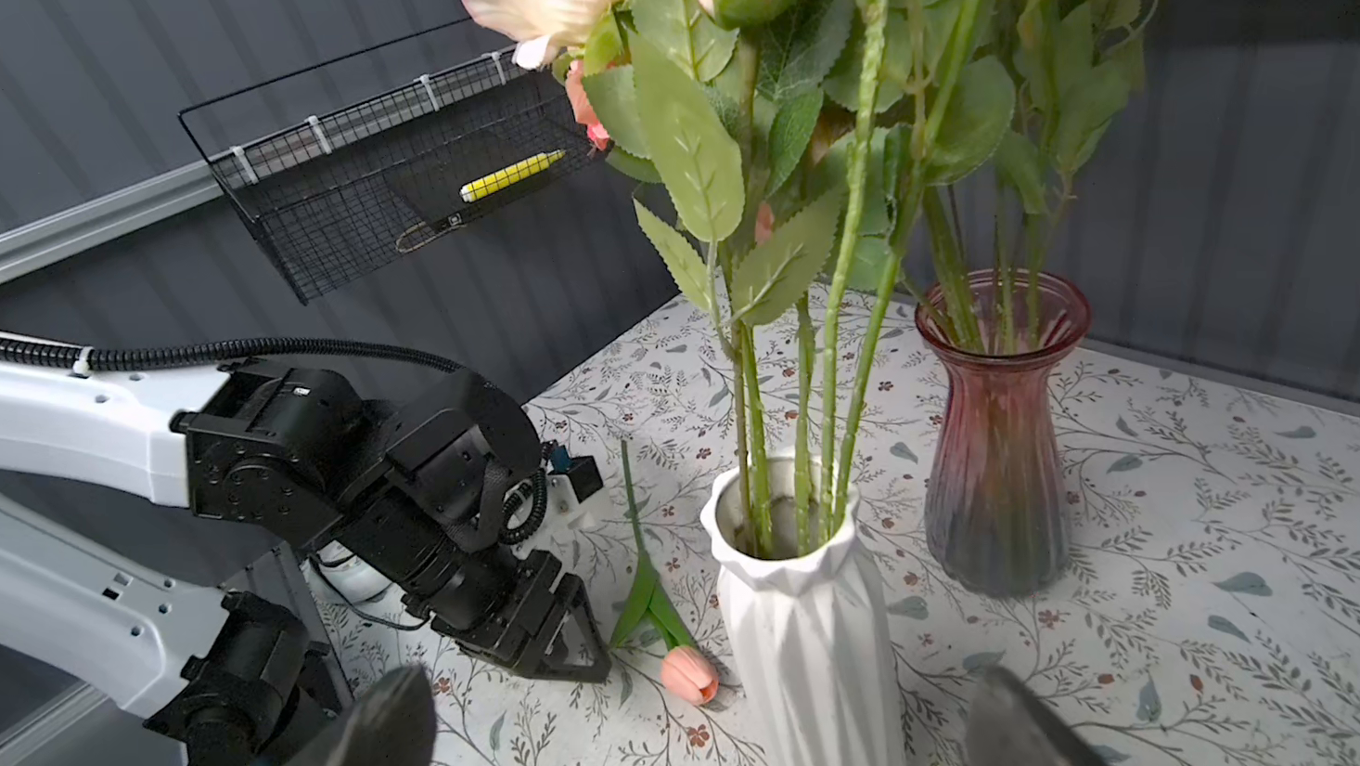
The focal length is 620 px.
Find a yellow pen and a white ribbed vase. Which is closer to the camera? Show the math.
Yellow pen: pixel (543, 161), depth ≈ 67.3 cm
White ribbed vase: pixel (802, 609), depth ≈ 26.5 cm
Compare the depths: 26.5 < 67.3
Closer to the camera: white ribbed vase
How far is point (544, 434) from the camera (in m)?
0.778
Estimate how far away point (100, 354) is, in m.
0.329
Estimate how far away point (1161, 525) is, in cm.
48.2
